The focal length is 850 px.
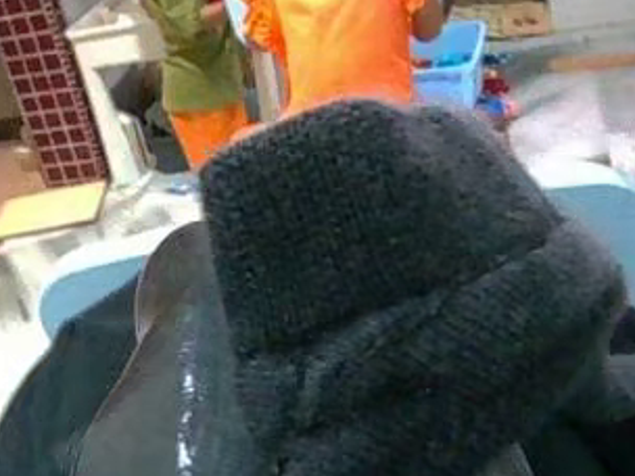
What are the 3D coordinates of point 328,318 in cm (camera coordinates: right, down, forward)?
(0.1, 0.5, 5.8)

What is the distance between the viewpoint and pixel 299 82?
125.9 cm

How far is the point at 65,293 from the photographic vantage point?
0.50 meters

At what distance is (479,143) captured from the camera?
66 mm

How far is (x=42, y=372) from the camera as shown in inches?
15.51

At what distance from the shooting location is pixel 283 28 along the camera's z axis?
4.178 ft

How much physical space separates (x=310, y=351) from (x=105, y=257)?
0.46 metres

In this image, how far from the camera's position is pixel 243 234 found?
0.06 meters

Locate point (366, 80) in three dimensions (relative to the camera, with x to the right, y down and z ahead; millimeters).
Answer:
(68, -224, 1215)

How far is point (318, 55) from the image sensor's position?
122.2cm

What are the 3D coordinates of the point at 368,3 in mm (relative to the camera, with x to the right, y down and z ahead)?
(70, -329, 1196)

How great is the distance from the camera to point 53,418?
0.37m

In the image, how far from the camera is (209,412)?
0.07 meters
